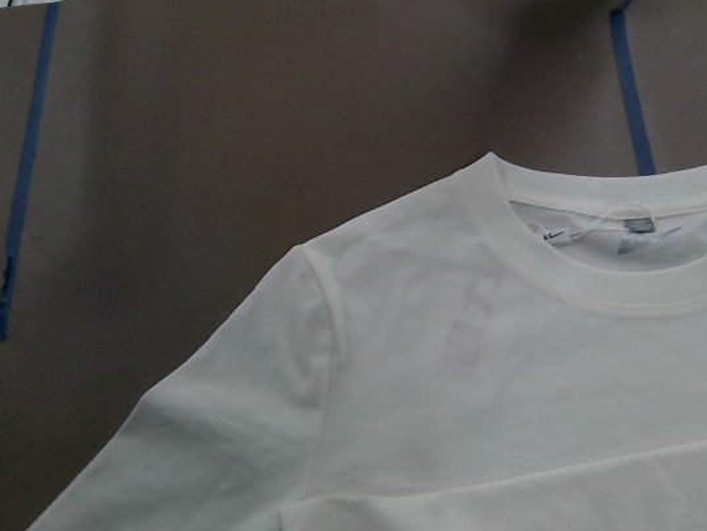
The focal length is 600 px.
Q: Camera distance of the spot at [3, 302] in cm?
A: Somewhere near 37.9 centimeters.
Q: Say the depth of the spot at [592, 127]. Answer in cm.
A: Around 37.7 centimeters.
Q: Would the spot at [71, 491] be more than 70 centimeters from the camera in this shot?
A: no
